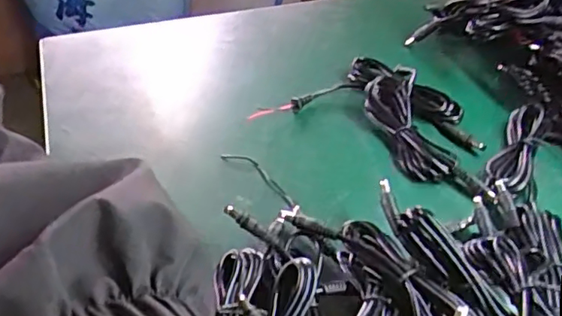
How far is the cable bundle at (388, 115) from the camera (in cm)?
45.6
